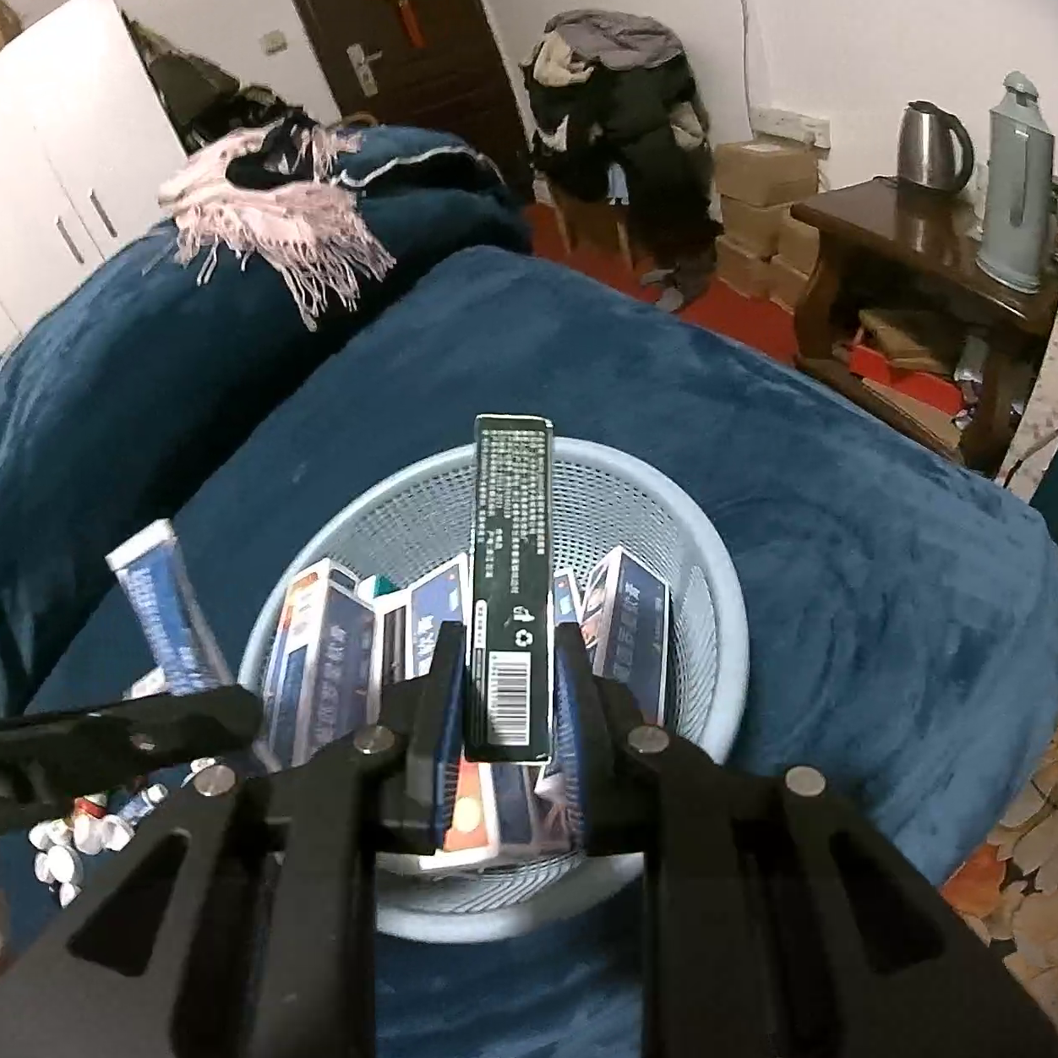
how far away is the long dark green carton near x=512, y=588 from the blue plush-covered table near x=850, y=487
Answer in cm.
about 26.6 centimetres
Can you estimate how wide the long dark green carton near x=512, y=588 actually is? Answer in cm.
about 1.8 centimetres
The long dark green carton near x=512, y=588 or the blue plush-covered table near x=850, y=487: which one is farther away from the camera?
the blue plush-covered table
